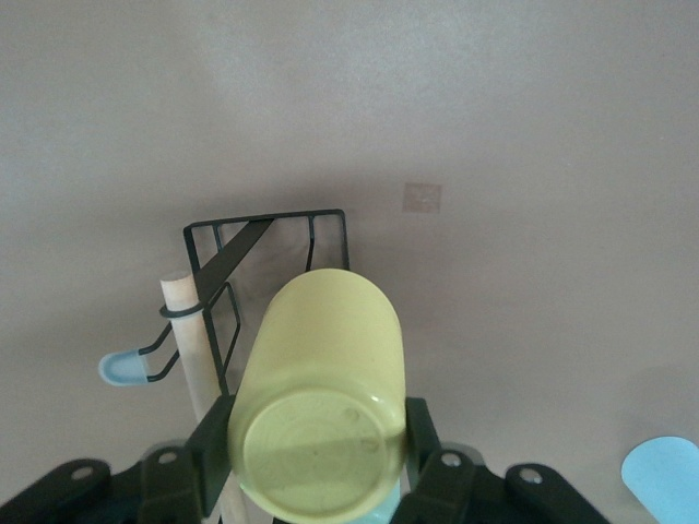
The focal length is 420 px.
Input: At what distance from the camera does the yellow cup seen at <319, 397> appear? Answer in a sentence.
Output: The yellow cup seen at <319, 397> lies at roughly 12.3 cm from the camera.
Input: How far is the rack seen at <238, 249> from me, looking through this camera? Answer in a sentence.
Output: The camera is separated from the rack seen at <238, 249> by 27.5 cm.
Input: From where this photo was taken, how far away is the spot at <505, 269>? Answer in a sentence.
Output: In this image, the depth of the spot at <505, 269> is roughly 35.4 cm.
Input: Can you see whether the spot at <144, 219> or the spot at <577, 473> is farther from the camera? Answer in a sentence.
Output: Out of the spot at <144, 219> and the spot at <577, 473>, the one further from the camera is the spot at <577, 473>.
